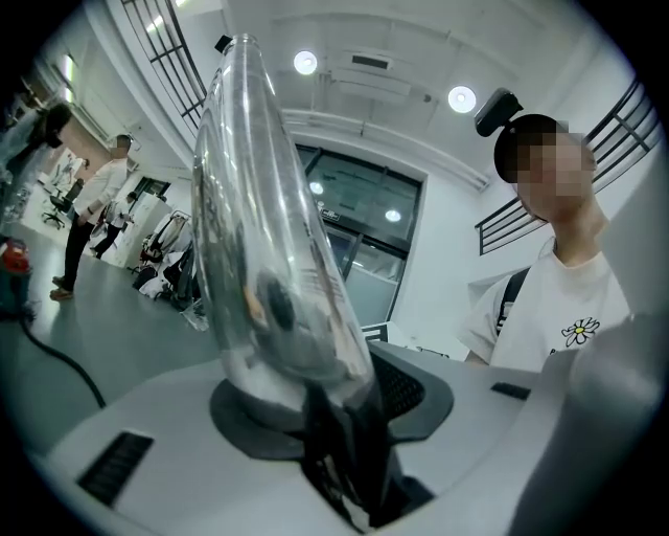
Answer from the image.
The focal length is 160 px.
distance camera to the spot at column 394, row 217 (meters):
3.06
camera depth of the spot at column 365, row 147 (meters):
3.02
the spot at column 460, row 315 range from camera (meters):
2.29
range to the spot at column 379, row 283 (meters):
2.71
